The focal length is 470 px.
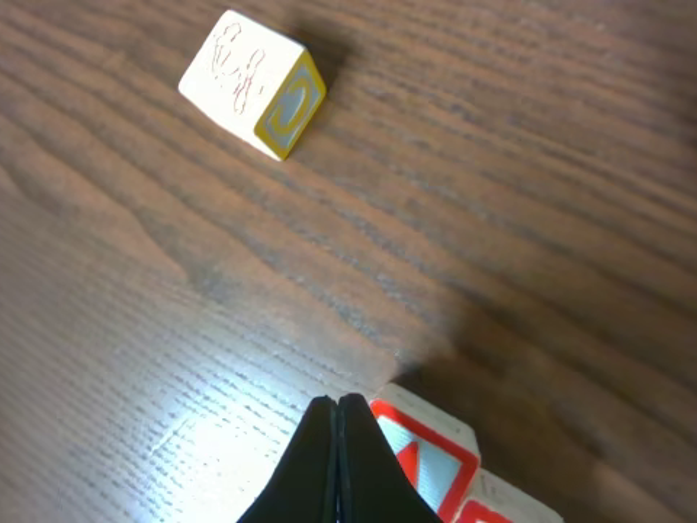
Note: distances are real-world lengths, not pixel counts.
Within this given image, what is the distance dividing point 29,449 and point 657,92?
246 mm

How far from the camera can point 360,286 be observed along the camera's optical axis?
154mm

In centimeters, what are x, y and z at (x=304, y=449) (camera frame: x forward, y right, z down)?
(7.2, -0.7, 2.9)

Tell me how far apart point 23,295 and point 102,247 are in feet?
0.129

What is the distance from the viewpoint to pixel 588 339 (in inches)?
5.49

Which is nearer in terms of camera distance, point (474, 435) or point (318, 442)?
point (318, 442)

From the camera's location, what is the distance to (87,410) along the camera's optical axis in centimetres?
16.9

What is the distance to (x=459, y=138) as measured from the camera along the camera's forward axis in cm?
15.3

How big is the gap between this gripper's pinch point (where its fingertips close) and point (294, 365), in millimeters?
62

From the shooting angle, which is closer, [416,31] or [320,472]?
[320,472]

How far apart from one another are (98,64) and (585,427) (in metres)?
0.217

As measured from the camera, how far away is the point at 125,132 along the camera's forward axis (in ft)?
0.588

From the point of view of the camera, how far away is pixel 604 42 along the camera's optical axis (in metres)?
0.148

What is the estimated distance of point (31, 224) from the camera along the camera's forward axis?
0.601 ft

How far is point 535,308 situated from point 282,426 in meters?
0.088

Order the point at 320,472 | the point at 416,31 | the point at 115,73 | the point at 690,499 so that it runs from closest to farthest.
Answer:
the point at 320,472 < the point at 690,499 < the point at 416,31 < the point at 115,73

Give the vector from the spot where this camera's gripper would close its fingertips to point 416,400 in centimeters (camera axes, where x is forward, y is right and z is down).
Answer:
(4.4, 2.3, 0.6)

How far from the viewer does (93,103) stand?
0.184m

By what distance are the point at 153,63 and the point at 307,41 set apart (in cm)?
6.3

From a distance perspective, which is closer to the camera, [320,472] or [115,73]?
[320,472]

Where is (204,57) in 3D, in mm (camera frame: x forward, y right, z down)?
(141, -44, -62)

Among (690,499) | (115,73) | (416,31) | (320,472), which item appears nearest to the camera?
(320,472)

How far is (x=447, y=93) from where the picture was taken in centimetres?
15.6

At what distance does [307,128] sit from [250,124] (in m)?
0.032

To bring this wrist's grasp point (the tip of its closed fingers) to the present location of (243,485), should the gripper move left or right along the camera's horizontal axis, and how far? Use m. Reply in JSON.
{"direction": "left", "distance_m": 0.031}

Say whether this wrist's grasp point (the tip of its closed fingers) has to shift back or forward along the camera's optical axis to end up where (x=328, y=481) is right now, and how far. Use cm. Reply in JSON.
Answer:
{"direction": "back", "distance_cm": 3.0}

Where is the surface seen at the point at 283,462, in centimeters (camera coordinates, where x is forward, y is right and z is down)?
(7.0, -1.0, 3.0)
